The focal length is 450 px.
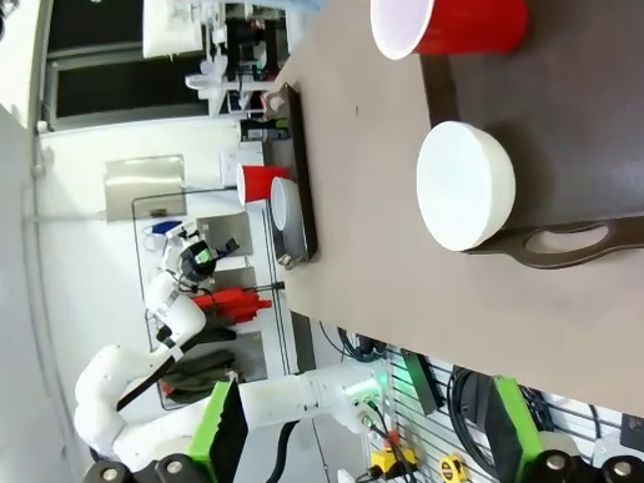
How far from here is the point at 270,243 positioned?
4.32m

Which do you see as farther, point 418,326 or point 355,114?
point 355,114

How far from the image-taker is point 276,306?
432.8cm

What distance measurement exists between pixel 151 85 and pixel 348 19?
3944mm

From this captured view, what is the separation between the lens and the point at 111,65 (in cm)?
388.1

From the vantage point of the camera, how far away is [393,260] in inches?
24.12

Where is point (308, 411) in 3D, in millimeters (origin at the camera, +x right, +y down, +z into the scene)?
(-33, 385, 980)

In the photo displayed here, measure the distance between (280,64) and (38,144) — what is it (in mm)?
2531

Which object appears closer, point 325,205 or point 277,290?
point 325,205

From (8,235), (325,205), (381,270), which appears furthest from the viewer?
(8,235)

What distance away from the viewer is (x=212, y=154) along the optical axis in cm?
415.5

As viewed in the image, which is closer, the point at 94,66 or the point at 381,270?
the point at 381,270

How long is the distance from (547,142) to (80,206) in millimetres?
4266

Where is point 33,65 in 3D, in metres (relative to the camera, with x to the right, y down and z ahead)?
(-2.696, -1.647, 3.379)

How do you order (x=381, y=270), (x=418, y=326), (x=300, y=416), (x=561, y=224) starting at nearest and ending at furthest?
(x=561, y=224)
(x=418, y=326)
(x=381, y=270)
(x=300, y=416)

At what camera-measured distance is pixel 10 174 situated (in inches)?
123.56

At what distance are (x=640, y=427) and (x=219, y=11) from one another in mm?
3004

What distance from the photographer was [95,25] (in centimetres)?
378.0

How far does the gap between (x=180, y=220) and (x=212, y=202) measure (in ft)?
1.14

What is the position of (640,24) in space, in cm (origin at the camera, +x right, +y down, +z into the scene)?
(20.9, -15.0, 22.4)

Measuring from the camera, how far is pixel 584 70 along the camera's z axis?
0.28 m

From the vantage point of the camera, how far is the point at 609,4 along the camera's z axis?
24.2 centimetres

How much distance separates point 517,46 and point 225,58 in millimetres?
2738
